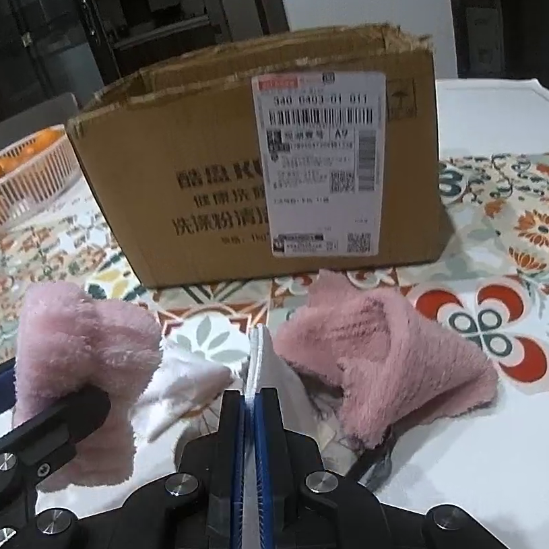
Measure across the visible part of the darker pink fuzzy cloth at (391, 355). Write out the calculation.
Physical size ≈ 6.0 cm
Edge pixels: (341, 426), (420, 315)
Size in pixels = √((420 − 341)² + (426 − 315)²) = 136 px
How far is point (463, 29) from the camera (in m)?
2.456
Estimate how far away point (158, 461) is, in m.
0.213
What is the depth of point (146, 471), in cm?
21.0
